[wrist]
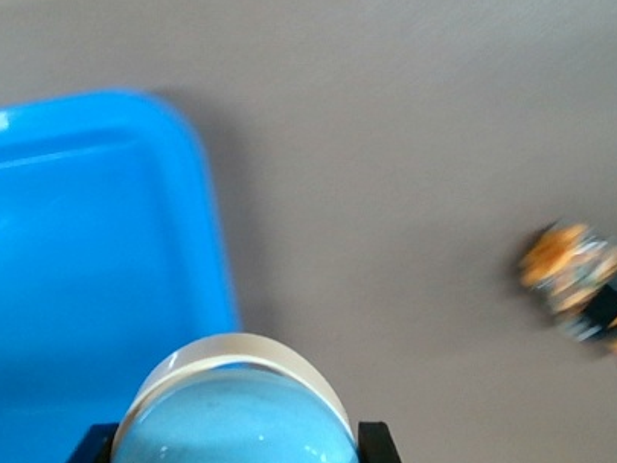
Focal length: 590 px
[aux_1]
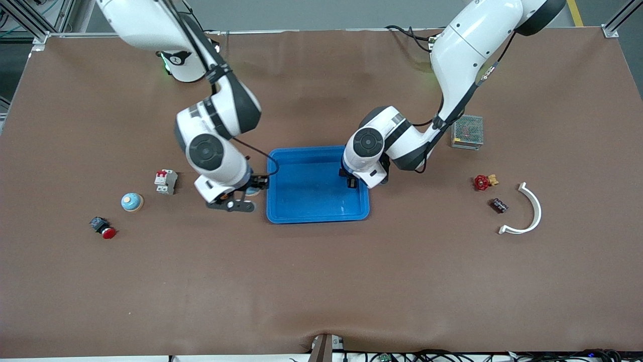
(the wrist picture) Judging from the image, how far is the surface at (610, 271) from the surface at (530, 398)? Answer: Approx. 8.7cm.
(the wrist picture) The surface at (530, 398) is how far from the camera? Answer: Approx. 31.7cm.
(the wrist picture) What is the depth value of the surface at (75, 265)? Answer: Approx. 27.6cm.
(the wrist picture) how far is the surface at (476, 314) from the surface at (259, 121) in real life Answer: Approx. 14.5cm.
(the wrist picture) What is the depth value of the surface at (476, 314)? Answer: Approx. 30.2cm.
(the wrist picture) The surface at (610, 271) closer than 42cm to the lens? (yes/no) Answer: Yes.
